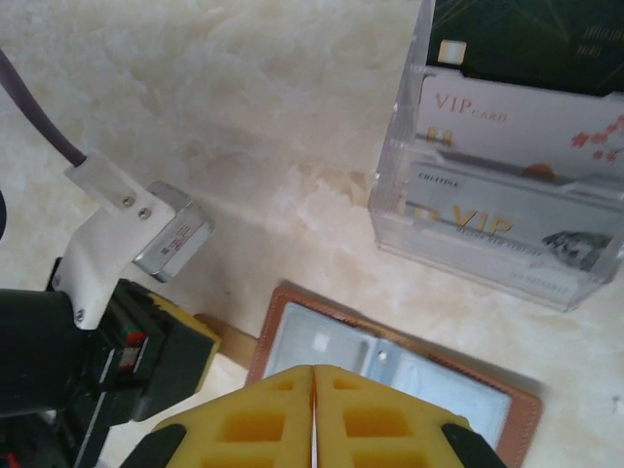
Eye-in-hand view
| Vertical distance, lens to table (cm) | 22.5 |
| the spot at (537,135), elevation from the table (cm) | 4.7 |
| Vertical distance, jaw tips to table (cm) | 13.8 |
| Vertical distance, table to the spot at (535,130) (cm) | 4.8 |
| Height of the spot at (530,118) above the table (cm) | 5.1 |
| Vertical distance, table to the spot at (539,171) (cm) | 4.0 |
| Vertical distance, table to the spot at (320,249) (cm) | 0.0 |
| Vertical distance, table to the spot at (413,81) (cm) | 5.3 |
